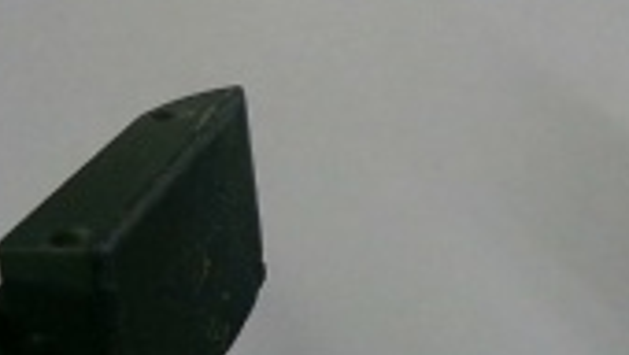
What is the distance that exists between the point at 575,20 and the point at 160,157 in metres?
0.11

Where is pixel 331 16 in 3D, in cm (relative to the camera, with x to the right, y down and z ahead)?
(0.5, -4.0, 20.3)

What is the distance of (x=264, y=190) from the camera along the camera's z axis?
189 mm

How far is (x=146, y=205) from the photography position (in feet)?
0.26

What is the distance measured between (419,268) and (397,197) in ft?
0.06

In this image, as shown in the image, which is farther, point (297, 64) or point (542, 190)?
point (297, 64)

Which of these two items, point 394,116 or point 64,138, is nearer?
point 394,116

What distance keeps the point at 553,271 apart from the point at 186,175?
0.278 feet

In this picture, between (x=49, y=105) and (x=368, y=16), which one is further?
(x=49, y=105)

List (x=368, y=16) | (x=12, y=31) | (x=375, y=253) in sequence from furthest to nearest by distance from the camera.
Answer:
(x=12, y=31)
(x=368, y=16)
(x=375, y=253)

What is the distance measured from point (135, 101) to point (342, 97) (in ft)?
0.20

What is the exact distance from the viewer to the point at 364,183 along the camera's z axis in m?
0.18

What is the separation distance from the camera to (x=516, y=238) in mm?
153

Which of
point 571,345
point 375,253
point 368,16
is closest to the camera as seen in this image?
point 571,345

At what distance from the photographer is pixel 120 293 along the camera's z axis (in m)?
0.07

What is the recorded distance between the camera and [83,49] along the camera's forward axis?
242 mm

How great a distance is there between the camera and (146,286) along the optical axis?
7.9 cm

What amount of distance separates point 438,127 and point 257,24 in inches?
2.53

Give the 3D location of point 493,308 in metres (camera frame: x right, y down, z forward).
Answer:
(0.034, 0.025, 0.150)

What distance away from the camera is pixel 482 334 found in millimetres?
149

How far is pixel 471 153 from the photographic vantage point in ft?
0.55

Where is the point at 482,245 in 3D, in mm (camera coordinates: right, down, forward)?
(33, 14, 156)
